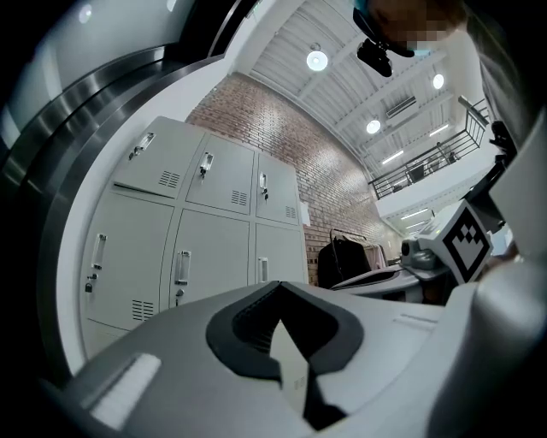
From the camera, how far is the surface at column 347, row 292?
About 11.9 cm
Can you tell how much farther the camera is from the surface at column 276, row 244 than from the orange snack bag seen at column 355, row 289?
I can't answer that: there isn't an orange snack bag in the photo.
